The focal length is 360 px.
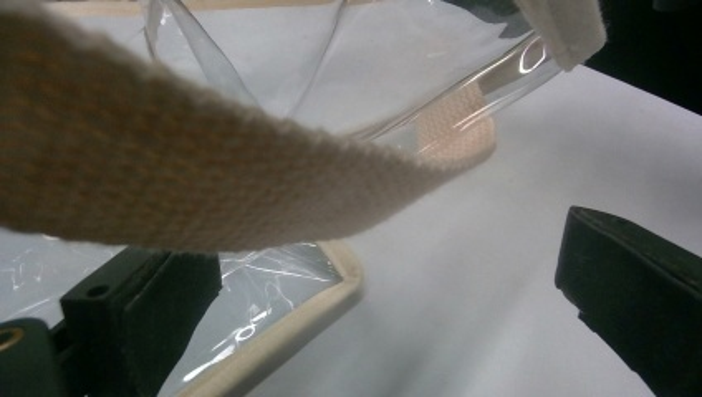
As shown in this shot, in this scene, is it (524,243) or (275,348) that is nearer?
(275,348)

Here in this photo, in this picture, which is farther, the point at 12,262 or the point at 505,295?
the point at 505,295

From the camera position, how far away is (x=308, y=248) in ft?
0.586

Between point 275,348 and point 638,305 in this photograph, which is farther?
point 275,348

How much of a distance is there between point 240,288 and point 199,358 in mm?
32

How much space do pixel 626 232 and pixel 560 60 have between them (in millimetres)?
43

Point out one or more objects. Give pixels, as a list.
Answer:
- beige strap [207,174]

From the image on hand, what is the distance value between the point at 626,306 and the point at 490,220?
0.539ft

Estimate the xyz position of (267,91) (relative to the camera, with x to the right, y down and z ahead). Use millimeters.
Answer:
(-67, -86, 287)

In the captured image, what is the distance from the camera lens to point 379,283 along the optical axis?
177 mm

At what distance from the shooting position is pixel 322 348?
148 mm

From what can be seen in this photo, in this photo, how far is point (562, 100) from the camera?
1.312 feet

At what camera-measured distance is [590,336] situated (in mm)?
181

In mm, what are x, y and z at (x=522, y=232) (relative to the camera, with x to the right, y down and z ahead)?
(109, 21, 227)

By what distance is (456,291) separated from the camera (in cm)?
18.3

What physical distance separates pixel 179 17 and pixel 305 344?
335 millimetres

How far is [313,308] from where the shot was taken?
0.491 ft

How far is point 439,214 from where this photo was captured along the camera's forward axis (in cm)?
22.3
